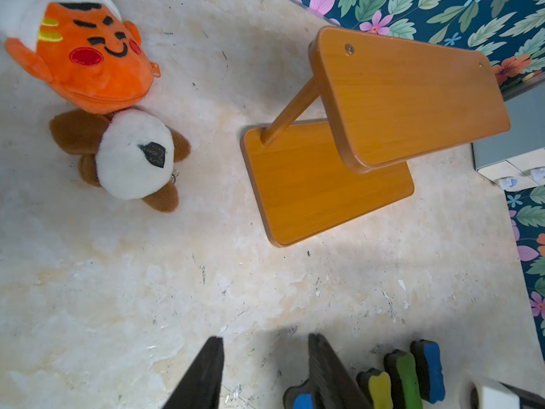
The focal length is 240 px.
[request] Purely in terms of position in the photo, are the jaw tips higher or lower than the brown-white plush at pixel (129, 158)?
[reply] Lower.
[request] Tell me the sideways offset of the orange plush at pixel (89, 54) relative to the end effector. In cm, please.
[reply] 13.1 centimetres left.
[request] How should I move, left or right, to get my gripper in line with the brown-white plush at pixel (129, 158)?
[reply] Left.
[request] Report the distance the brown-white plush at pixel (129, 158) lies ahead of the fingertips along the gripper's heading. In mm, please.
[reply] 126 millimetres.
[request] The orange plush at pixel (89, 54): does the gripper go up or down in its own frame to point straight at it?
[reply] Up.
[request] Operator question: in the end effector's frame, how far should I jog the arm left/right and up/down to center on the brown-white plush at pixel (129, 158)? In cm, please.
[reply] 11.3 centimetres left; 3.9 centimetres up.
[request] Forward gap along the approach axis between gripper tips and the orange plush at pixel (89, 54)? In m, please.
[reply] 0.139 metres.
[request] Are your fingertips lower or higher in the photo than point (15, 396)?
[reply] Higher.
